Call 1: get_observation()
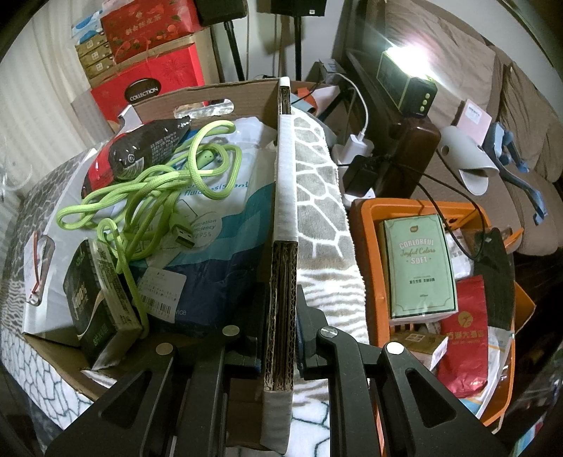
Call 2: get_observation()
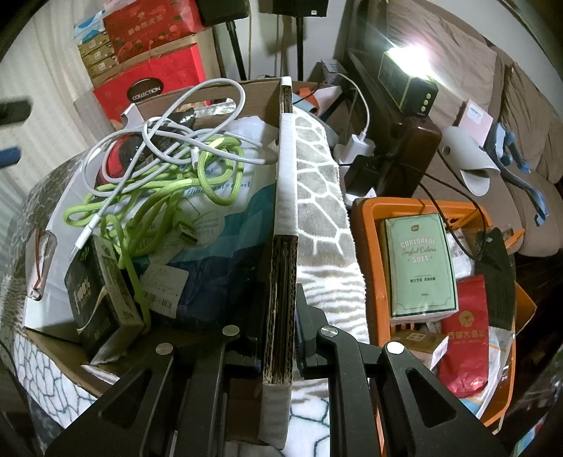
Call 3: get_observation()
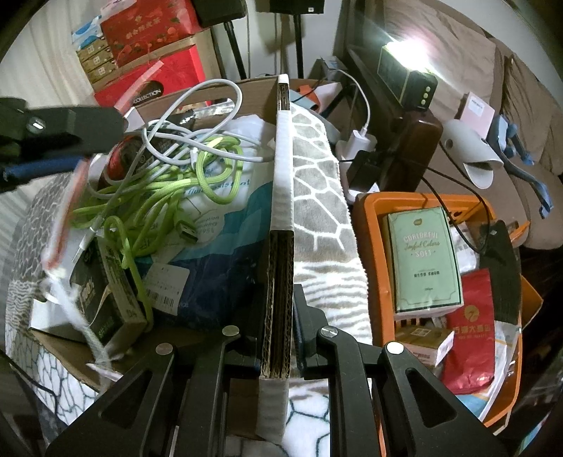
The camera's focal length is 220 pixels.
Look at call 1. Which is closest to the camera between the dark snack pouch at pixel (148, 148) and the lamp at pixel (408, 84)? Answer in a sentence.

Checking the dark snack pouch at pixel (148, 148) against the lamp at pixel (408, 84), the one with less depth is the dark snack pouch.

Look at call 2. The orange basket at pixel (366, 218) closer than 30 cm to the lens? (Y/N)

Y

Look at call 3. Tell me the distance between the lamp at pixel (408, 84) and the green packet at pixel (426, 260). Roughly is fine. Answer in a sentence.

The segment joining the lamp at pixel (408, 84) and the green packet at pixel (426, 260) has a length of 27 cm.

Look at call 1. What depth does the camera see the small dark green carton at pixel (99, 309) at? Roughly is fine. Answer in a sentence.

The small dark green carton at pixel (99, 309) sits 8 cm from the camera.

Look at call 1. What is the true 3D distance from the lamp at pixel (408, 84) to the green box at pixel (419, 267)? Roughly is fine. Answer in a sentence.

Between the lamp at pixel (408, 84) and the green box at pixel (419, 267), the distance is 28 cm.

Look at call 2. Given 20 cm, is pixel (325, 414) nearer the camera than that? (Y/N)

Y

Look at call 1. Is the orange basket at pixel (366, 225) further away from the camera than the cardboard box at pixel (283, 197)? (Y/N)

Y

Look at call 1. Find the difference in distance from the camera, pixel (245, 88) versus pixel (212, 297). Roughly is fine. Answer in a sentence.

The depth gap between pixel (212, 297) and the farther pixel (245, 88) is 7 cm.

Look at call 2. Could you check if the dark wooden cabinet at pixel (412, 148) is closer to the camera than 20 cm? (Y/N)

N

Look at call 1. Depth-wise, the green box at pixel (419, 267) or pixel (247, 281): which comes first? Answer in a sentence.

Of the green box at pixel (419, 267) and pixel (247, 281), the lower depth value goes to pixel (247, 281).

